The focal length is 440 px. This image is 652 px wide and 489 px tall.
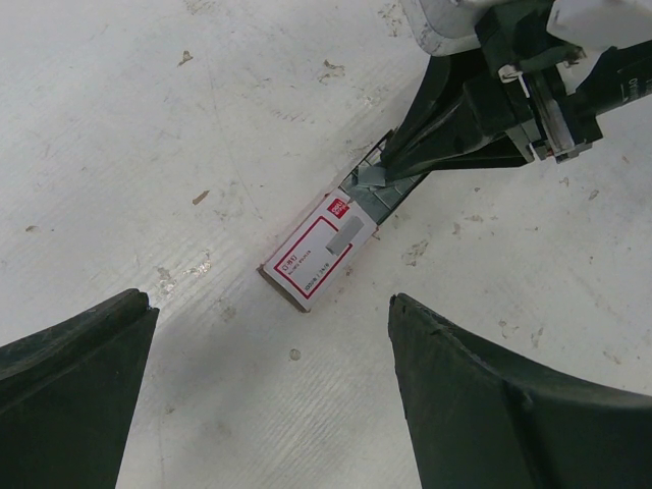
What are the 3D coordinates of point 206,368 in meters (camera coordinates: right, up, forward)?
(-0.069, -0.071, 0.247)

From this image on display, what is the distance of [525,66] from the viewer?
0.118 metres

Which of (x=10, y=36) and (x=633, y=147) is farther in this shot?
(x=633, y=147)

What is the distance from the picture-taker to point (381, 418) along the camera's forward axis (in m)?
0.268

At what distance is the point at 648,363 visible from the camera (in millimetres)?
323

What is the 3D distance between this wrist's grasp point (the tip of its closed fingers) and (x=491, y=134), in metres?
0.102

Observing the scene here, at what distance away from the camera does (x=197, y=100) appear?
0.272 m

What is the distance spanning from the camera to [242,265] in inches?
10.33

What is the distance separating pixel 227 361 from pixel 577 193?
0.888 feet

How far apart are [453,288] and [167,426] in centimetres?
19.4

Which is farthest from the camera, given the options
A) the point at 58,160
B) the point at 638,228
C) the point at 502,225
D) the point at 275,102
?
the point at 638,228

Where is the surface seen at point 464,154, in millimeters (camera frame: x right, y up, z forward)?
(62, 41, 207)

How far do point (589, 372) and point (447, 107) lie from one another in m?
0.214

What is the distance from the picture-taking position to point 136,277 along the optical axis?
245mm

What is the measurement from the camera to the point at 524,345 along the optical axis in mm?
301

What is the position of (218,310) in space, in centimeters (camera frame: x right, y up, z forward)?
(-6.3, -3.9, 25.4)

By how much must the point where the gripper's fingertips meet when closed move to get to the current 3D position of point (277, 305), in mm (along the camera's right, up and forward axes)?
(-10, -18, 116)

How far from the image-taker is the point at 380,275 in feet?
0.931

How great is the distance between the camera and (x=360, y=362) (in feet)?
0.888

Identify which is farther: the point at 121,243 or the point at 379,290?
the point at 379,290

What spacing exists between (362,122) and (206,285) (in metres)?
0.148

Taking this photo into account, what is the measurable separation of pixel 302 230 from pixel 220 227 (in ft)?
0.164

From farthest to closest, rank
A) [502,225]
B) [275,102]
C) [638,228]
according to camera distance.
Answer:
[638,228]
[502,225]
[275,102]

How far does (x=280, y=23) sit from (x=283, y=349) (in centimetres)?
21.4

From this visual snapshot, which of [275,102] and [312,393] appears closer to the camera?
[312,393]

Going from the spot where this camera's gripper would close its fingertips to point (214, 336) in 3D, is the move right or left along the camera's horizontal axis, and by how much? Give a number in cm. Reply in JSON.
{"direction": "left", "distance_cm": 4.5}

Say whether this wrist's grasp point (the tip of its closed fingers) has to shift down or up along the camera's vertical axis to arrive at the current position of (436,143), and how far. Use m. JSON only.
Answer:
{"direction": "up", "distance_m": 0.068}
